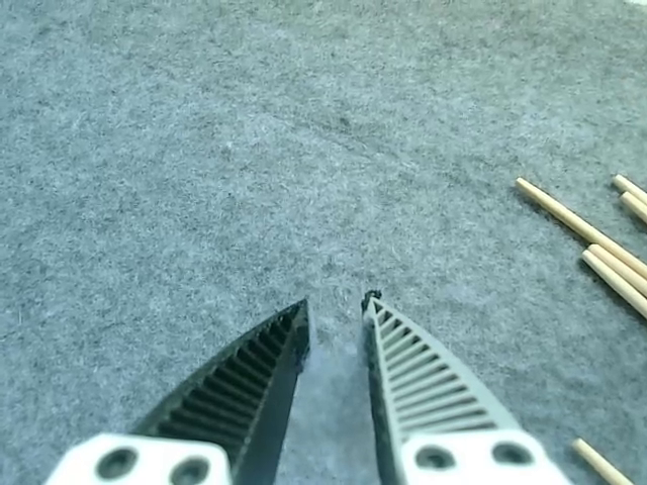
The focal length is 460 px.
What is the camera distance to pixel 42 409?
0.186 m

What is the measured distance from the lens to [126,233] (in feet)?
0.718

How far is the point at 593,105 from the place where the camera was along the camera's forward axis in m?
0.230

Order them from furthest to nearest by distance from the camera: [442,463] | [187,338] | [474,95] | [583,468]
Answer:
[474,95]
[187,338]
[583,468]
[442,463]

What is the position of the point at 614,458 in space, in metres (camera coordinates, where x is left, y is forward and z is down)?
(-0.104, 0.163, 0.077)

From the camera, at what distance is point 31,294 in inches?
8.21

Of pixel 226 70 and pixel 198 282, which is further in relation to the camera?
pixel 226 70

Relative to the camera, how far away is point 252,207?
8.66 inches

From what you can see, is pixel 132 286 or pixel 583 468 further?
pixel 132 286

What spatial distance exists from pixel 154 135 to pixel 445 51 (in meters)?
0.166

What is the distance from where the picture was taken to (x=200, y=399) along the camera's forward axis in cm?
9.2

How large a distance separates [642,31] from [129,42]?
0.969 ft

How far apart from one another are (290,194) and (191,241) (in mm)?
52

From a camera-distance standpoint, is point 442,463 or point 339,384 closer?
point 442,463

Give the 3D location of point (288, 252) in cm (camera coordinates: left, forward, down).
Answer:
(1.6, 20.8, 0.4)

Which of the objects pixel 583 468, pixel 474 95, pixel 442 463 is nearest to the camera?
pixel 442 463

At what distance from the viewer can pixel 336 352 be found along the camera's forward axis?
18.6 centimetres

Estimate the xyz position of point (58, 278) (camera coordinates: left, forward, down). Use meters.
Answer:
(0.122, 0.211, 0.016)

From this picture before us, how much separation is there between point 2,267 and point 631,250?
0.284 metres

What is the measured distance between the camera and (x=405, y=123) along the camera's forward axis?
23.4 centimetres

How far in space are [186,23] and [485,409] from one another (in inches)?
11.04

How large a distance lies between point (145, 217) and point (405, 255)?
0.126m

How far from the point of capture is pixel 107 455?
7.4 cm
